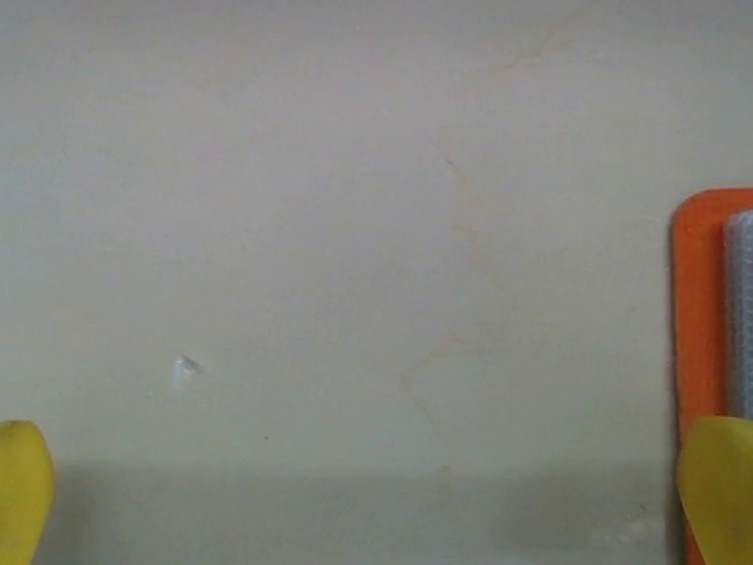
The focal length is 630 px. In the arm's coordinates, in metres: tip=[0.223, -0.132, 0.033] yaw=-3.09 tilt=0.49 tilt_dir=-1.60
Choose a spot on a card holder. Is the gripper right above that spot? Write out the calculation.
Card holder: at (697, 315)
Going straight down, the gripper lands at: (358, 416)
Error right in the image ≈ 0.062 m
Error up in the image ≈ 0.018 m
Image right, in the arm's axes = (cos(yaw), sin(yaw)) = (cos(-3.09), sin(-3.09)) = (-0.999, -0.052)
Image up, in the arm's axes = (-sin(yaw), cos(yaw)) = (0.052, -0.999)
Move = error right · image right + error up · image up = 0.062 · (-0.999, -0.052) + 0.018 · (0.052, -0.999) = (-0.061, -0.021) m
Target = tip + move = (0.223, -0.132) + (-0.061, -0.021) = (0.162, -0.153) m
Distance to move = √((-0.061)² + (-0.021)²) = 0.065 m
Lined up (within 0.02 m)? 0.065 ≥ 0.02, so no
